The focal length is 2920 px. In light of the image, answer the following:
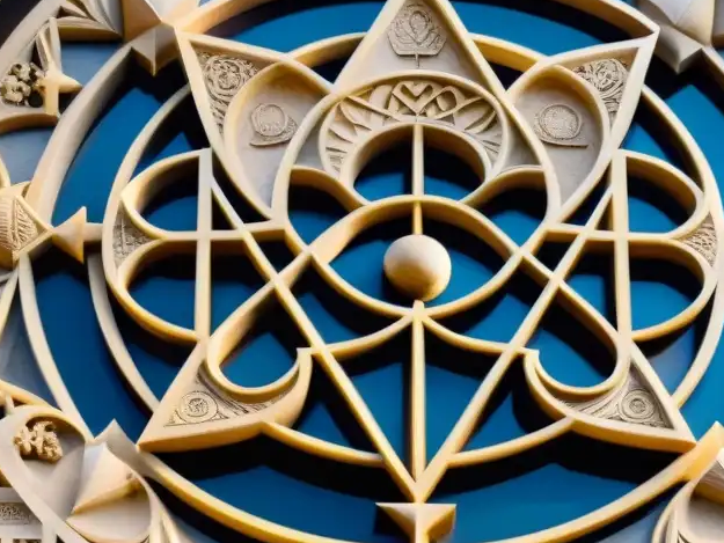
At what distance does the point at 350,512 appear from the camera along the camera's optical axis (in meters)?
12.4

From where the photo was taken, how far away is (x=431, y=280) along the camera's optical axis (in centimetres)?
1273

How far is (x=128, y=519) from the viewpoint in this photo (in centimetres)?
1228

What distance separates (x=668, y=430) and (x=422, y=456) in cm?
106

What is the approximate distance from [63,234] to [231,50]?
1247 mm

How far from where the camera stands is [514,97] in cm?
1336

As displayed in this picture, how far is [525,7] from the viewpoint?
13.9 metres

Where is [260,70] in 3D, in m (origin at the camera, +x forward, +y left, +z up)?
(13.43, 0.47, 0.93)

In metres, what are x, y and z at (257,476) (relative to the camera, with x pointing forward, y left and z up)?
(12.53, 0.45, -0.88)

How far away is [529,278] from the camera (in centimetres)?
1293

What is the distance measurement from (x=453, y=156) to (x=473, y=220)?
45 cm

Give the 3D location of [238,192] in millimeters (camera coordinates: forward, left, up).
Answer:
(13080, 555, 353)

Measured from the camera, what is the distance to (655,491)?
487 inches

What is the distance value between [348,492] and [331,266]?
3.59ft

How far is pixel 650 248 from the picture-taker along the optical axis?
42.6 feet

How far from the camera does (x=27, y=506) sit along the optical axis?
40.1 feet

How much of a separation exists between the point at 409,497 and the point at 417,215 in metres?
1.39

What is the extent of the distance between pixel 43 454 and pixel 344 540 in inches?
52.0
